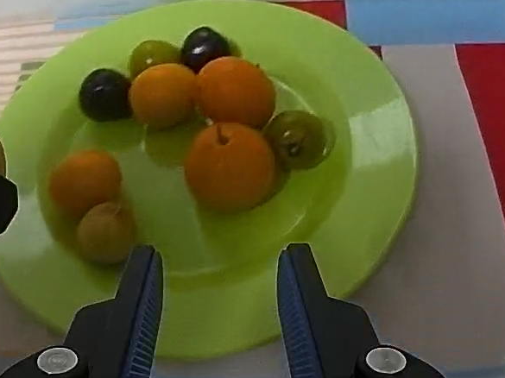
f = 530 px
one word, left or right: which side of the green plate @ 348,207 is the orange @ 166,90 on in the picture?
Left.
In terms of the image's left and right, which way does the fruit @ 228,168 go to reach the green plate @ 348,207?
Right.
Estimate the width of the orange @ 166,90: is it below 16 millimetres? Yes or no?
No.
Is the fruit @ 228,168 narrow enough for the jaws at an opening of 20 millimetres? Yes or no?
No.
